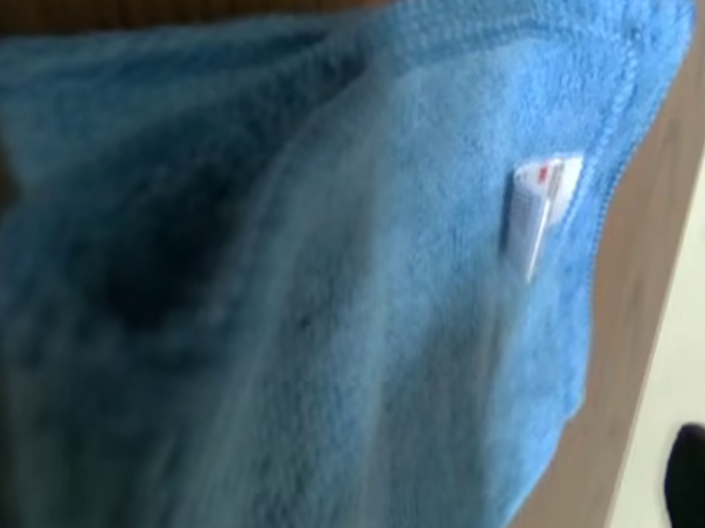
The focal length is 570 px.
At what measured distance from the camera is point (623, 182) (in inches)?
9.42

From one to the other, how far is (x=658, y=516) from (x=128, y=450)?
0.625 metres

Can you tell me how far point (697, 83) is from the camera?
0.927 feet

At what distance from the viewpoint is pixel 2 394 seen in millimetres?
73

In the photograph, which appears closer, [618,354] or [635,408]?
[618,354]

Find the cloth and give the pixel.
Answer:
[296, 284]

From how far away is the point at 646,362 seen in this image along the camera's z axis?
44.0cm

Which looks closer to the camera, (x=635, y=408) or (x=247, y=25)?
(x=247, y=25)

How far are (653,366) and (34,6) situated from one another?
0.524 meters

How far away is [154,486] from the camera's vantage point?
83 millimetres

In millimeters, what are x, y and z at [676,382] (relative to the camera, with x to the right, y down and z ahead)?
(286, 105, 473)

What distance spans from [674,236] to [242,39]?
1.208ft

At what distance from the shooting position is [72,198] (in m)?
0.073

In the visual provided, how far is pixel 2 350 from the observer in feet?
0.234

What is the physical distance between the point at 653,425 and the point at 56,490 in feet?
1.803

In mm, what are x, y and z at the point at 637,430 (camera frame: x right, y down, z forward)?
(272, 160, 516)

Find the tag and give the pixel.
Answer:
(537, 205)

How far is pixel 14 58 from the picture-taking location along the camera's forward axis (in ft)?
0.214

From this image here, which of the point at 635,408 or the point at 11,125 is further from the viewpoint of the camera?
the point at 635,408
